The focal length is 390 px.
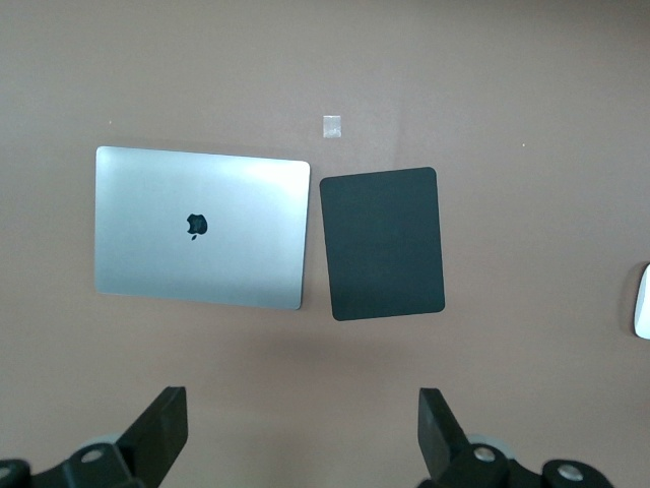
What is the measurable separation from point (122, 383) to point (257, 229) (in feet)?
1.058

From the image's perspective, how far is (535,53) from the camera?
52.5 cm

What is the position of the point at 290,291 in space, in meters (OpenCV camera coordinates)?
(-0.053, 0.061, 0.565)

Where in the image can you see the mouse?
[643,301]

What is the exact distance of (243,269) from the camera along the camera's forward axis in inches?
22.14

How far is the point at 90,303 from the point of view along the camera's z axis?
23.10 inches

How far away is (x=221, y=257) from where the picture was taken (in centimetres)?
56.1

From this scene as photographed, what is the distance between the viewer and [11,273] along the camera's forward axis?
58.6cm

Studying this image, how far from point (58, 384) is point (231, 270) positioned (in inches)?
13.14

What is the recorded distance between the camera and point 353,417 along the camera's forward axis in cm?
59.2

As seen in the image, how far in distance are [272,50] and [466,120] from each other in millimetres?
283

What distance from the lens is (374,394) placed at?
0.587 metres

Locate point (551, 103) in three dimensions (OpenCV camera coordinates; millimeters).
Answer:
(305, -198, 531)

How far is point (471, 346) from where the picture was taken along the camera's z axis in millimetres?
574

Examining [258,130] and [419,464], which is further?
[419,464]

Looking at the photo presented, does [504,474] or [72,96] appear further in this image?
[72,96]

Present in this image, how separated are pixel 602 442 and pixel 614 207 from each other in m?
0.349

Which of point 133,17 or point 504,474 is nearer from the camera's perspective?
point 504,474
